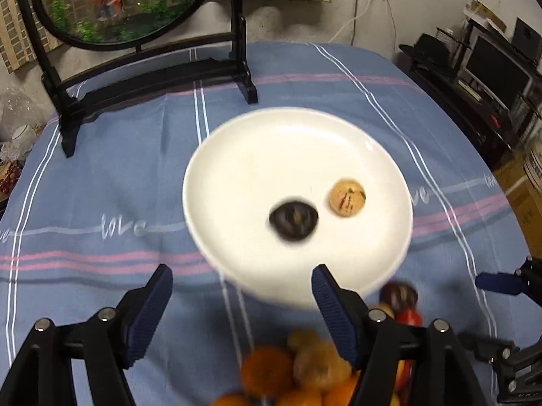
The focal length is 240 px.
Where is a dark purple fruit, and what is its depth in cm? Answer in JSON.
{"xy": [294, 219], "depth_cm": 22.2}
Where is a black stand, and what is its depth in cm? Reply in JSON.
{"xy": [75, 112], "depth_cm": 34.8}
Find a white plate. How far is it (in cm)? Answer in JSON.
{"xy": [270, 156], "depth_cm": 29.4}
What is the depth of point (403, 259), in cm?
21.7
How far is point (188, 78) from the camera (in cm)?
37.8
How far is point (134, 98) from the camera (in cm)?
40.3
